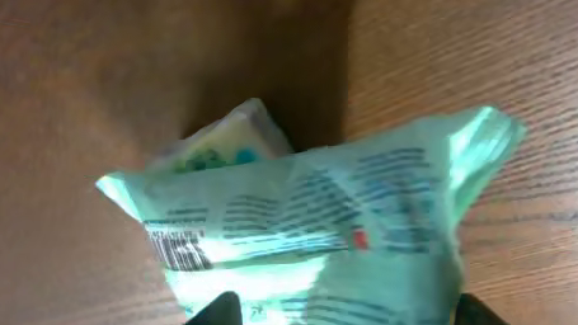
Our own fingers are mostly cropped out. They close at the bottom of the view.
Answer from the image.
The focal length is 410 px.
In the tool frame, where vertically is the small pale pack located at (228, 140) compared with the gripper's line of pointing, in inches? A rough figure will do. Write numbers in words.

Up: one inch.

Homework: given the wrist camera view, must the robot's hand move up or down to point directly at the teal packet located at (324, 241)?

Up.

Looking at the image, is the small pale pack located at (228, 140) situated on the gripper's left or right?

Left.

